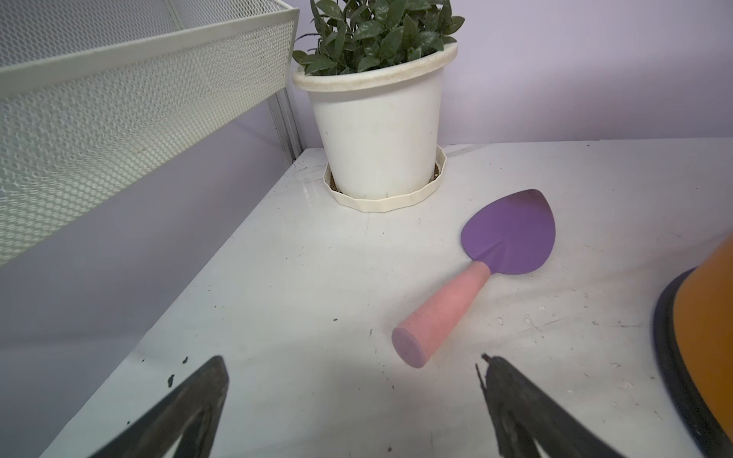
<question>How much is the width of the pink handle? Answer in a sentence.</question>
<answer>The estimated width of the pink handle is 25 millimetres.</answer>
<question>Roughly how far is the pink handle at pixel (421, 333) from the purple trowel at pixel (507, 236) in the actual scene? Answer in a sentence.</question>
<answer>From the pink handle at pixel (421, 333) to the purple trowel at pixel (507, 236) it is 138 millimetres.</answer>
